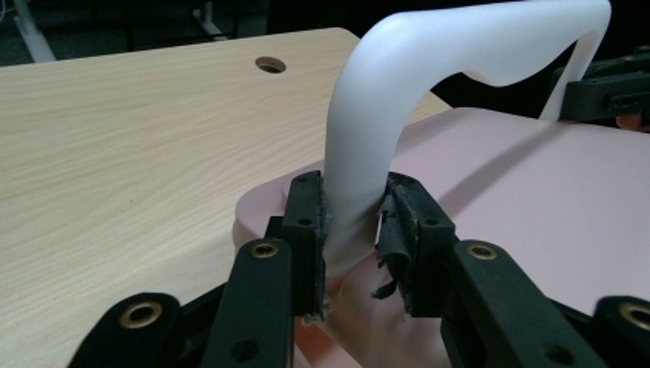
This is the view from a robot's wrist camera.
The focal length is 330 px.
Question: How much distance separates the camera from point (498, 75)?
Answer: 0.111 metres.

Question: which is nearer, point (638, 187) or point (157, 167)
Answer: Point (638, 187).

Question: how much further is point (161, 22) than point (456, 63) from the cam
Answer: 1.603 metres.

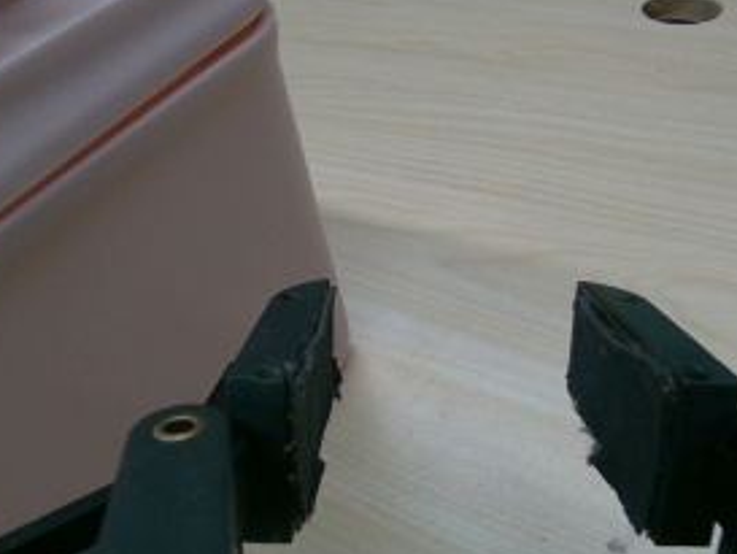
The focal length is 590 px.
Question: How much distance separates the camera from point (371, 131)?
Answer: 0.331 metres.

Question: which is nearer, point (495, 339) or point (368, 179)
Answer: Point (495, 339).

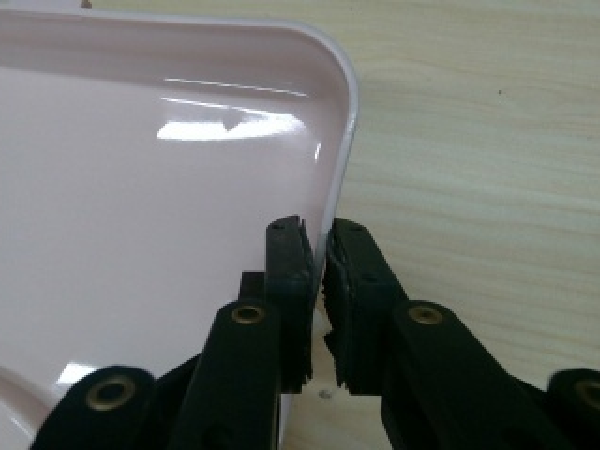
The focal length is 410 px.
Question: How much distance separates the camera from point (329, 30)?
Answer: 0.249 metres.

Question: which is nearer, point (377, 128) or point (372, 366)
Answer: Point (372, 366).

